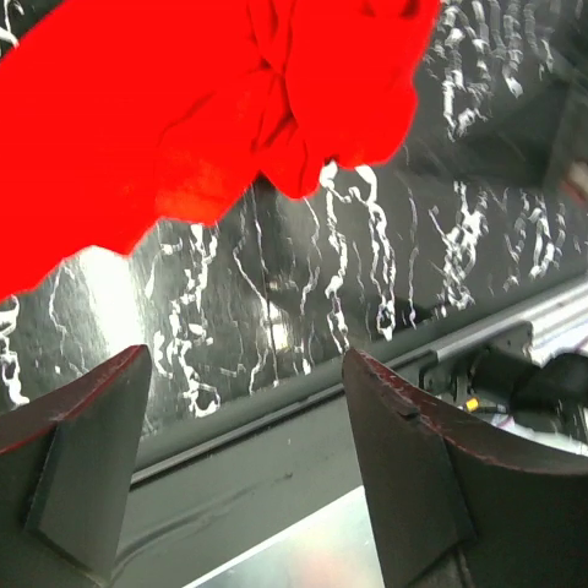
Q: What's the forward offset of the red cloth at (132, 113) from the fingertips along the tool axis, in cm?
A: approximately 22.8 centimeters
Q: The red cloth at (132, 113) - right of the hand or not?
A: no
